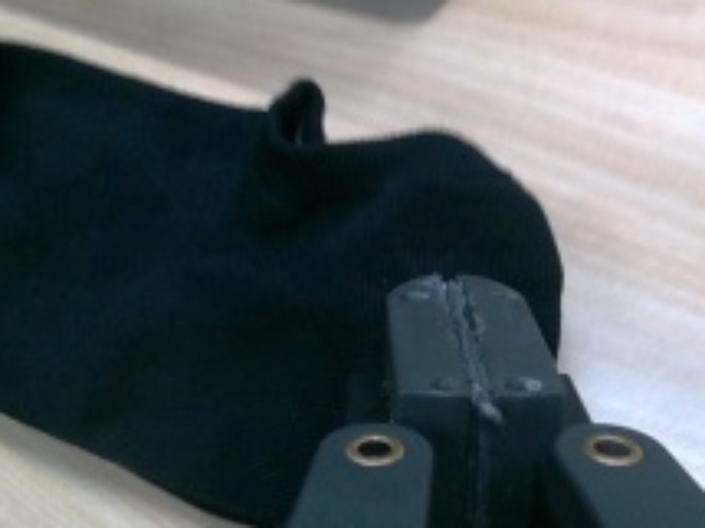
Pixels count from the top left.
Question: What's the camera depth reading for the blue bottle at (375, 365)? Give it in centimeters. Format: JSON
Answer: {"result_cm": null}

Question: Is the point at (93, 70) farther from the camera than the point at (100, 401)? Format: JSON
Answer: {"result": true}

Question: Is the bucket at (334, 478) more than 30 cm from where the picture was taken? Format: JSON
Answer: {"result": null}

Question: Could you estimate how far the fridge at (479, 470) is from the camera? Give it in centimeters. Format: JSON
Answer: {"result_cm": null}

